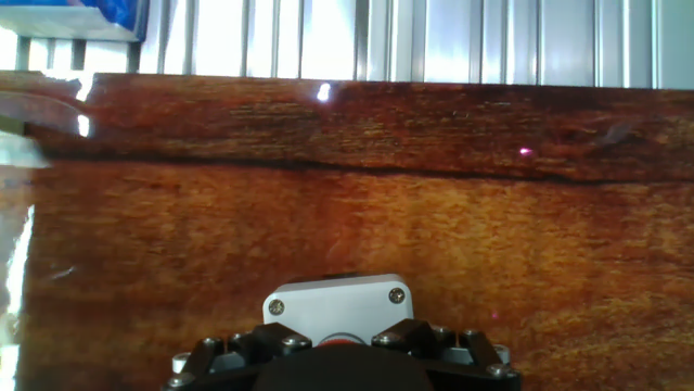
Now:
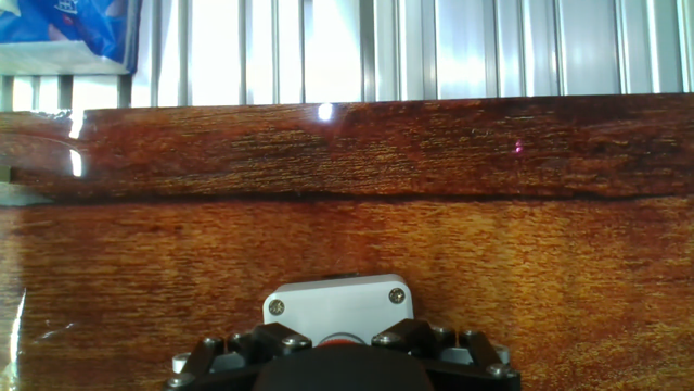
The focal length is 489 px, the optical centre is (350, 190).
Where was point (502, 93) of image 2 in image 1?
[484, 82]
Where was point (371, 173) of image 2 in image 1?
[358, 146]
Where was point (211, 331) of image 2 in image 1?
[203, 283]
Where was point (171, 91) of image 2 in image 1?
[177, 61]
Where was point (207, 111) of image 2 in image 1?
[209, 80]
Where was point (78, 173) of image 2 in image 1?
[86, 131]
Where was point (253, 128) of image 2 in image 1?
[251, 99]
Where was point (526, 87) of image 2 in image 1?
[506, 75]
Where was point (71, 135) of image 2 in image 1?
[80, 95]
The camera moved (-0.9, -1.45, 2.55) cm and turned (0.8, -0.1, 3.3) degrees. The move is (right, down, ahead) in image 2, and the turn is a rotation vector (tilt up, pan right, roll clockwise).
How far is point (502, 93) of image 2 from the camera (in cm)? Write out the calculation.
In image 1: (484, 82)
Lens distortion: small
With the camera's turn undone = (484, 82) rotated by (-0.8, 0.1, -3.3) degrees = (478, 82)
Disparity in x = 478 - 502 = -24 px
Pixels from centre = 478 - 350 = 128 px
Depth = (focal length * move right - pixels from centre * move ahead) / disparity = (489 * (-0.9) - 128 * 2.55) / (-24) = (-440.1 - 326.4) / (-24) = -766.5 / (-24) = 31.9 cm
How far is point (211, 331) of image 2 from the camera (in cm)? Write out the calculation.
In image 1: (203, 283)
Lens distortion: small
With the camera's turn undone = (203, 283) rotated by (-0.8, 0.1, -3.3) degrees = (209, 298)
Disparity in y = 298 - 331 = -33 px
Pixels from centre = 298 - 190 = 108 px
Depth = (focal length * move down - pixels from centre * move ahead) / disparity = (489 * (-1.45) - 108 * 2.55) / (-33) = (-709.05 - 275.4) / (-33) = -984.45 / (-33) = 29.8 cm
